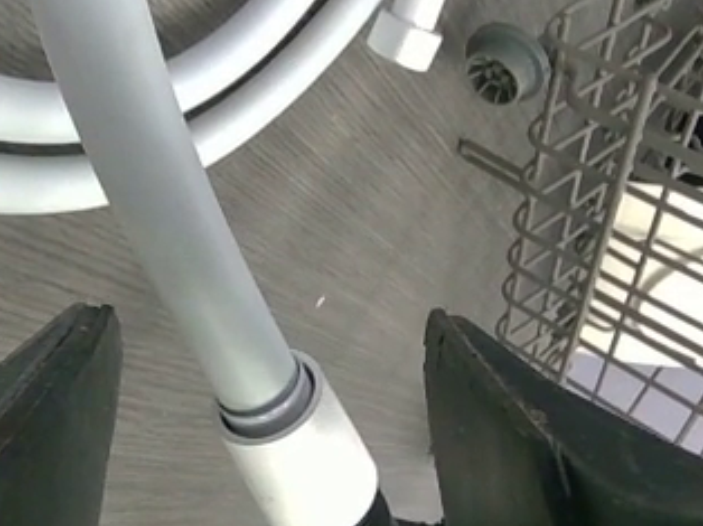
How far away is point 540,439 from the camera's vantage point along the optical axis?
3.54 inches

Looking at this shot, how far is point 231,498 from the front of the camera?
16.26 inches

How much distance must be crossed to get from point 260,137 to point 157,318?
0.069 m

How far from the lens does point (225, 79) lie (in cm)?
23.1

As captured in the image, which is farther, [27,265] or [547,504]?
[27,265]

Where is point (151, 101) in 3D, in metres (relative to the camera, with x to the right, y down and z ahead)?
(-0.023, -0.019, 0.100)

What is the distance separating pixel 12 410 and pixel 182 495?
0.947 feet

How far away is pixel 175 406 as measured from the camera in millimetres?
329

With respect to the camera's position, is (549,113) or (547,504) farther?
(549,113)

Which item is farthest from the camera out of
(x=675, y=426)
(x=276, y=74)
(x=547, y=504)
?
(x=675, y=426)

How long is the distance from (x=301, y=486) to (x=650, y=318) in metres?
0.515

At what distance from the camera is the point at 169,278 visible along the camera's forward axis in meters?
0.117

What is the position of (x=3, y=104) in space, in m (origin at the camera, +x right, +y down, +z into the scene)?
(-0.071, -0.032, 0.173)

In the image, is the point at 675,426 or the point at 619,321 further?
the point at 675,426

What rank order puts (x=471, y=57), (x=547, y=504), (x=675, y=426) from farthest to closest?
(x=675, y=426) > (x=471, y=57) > (x=547, y=504)

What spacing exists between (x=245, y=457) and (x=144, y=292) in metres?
0.147

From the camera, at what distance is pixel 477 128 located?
435 millimetres

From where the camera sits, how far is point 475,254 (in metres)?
0.529

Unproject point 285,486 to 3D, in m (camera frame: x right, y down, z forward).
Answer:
(-0.011, 0.036, 0.144)

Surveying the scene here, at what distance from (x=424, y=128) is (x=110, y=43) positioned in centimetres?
29.5

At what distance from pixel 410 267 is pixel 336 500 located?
309mm

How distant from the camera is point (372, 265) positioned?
41.3cm

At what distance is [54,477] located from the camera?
4.07 inches
